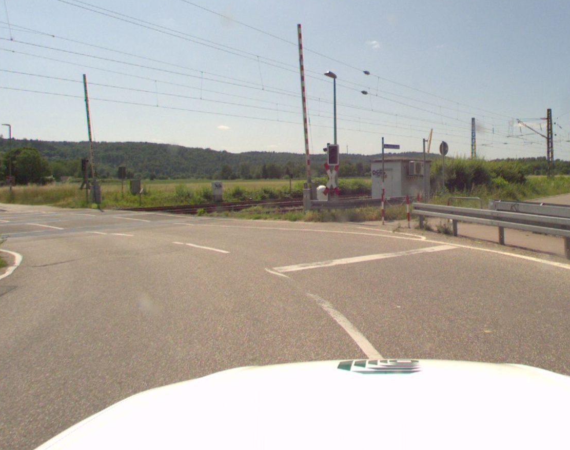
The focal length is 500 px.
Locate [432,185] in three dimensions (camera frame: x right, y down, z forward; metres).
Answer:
(8.19, -2.13, 26.25)

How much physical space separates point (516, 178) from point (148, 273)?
30.1 meters

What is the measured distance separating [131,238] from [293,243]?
17.3 ft

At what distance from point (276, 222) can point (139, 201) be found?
1723cm

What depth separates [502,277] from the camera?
698cm

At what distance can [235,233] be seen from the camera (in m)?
15.2

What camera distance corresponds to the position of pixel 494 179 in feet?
90.6

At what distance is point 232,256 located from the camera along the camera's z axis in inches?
408

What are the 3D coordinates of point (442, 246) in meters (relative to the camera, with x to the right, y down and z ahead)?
(3.29, 0.46, 9.98)

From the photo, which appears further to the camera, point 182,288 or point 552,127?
point 552,127

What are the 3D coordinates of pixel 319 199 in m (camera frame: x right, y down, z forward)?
(1.68, -1.11, 22.06)

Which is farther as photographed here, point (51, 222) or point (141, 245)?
point (51, 222)

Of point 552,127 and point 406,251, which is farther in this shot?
point 552,127

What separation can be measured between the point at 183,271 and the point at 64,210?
77.8 ft

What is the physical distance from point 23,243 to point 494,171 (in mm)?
25285

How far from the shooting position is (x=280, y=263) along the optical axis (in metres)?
9.09

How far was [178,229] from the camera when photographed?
57.8 feet

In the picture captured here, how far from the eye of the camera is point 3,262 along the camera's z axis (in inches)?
449

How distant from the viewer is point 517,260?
793 centimetres

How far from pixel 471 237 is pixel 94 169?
2575 cm

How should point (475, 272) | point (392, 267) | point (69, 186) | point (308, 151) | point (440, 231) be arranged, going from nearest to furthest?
point (475, 272), point (392, 267), point (440, 231), point (308, 151), point (69, 186)

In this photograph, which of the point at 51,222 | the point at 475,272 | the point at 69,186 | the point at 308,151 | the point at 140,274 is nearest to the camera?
the point at 475,272

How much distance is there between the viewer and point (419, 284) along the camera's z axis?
265 inches
